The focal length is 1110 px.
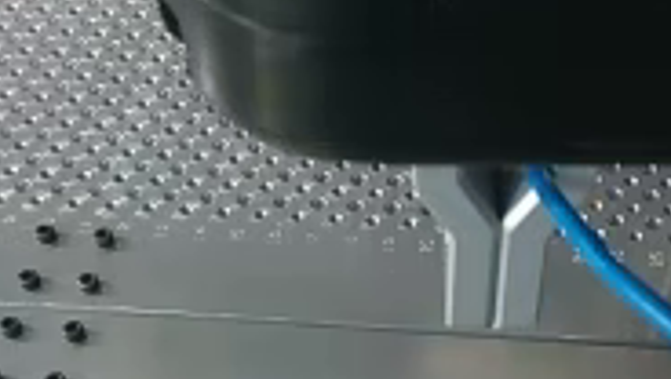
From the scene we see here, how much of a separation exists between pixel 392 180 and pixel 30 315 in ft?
0.658

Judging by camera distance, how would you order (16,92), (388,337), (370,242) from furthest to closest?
(16,92), (370,242), (388,337)

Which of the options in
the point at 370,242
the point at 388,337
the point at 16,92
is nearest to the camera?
the point at 388,337

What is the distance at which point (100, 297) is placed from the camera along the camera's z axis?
1.836 ft

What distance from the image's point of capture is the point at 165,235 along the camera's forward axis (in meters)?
0.587

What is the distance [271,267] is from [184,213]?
0.204 feet

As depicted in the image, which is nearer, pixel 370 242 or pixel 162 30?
pixel 370 242

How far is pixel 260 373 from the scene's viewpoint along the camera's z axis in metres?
0.525

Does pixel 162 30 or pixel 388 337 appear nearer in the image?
pixel 388 337

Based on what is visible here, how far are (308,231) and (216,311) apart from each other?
0.068m

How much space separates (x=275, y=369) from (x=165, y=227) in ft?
0.361

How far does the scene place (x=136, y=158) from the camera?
627mm

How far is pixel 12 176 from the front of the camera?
0.619 metres

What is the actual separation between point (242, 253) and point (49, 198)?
0.113 m

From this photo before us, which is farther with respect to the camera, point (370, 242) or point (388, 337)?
point (370, 242)

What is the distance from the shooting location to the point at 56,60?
0.687 metres

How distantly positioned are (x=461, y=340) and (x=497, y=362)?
0.021 meters

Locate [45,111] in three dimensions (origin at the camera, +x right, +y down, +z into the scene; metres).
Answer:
(-0.166, -0.045, 0.656)

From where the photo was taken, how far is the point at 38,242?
586 millimetres

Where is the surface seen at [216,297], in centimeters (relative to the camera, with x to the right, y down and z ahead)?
(-5.9, 5.4, 55.7)

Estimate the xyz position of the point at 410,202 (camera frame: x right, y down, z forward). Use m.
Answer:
(0.040, 0.007, 0.597)

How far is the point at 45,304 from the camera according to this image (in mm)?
557

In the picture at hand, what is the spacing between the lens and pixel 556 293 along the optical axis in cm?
55.1
